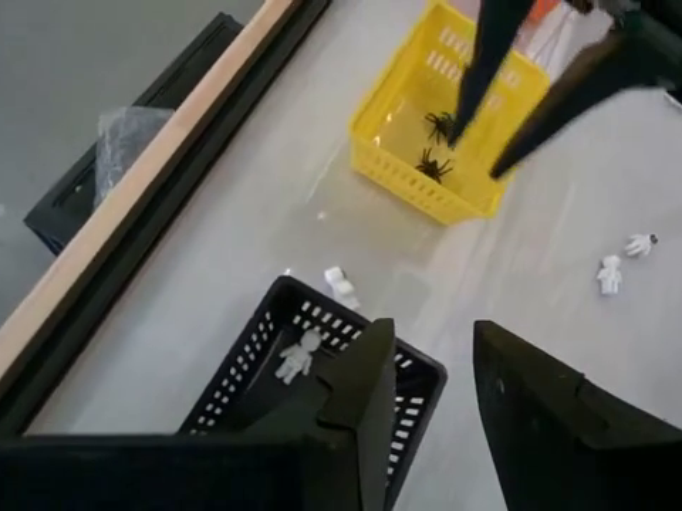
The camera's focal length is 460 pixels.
the black basket seen at (x=243, y=392) L/R of the fingertips: Left
gripper advance needed to reach the yellow basket seen at (x=414, y=91): 12.3 inches
the black basket seen at (x=243, y=392) camera range: 10.7 inches
